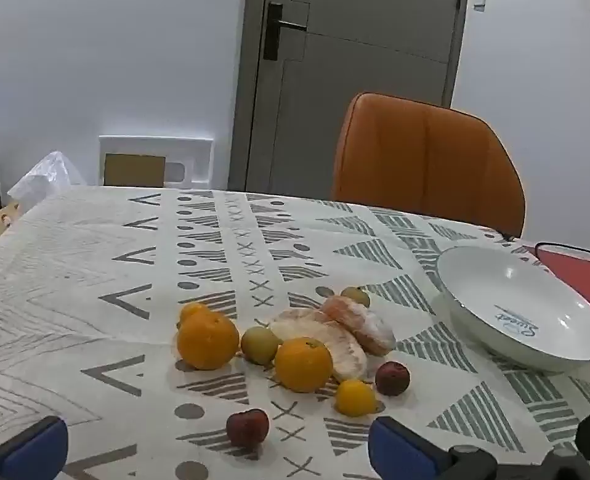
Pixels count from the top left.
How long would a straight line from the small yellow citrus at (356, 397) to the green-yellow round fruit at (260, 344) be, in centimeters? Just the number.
7.5

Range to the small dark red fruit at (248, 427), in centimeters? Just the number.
23.3

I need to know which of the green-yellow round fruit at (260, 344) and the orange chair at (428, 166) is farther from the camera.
orange chair

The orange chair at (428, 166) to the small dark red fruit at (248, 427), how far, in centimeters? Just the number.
81.1

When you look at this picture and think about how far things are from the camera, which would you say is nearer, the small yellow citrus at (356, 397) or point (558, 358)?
small yellow citrus at (356, 397)

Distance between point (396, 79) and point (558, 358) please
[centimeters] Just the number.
160.2

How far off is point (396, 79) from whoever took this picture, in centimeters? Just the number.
173.2

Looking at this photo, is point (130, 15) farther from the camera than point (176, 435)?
Yes

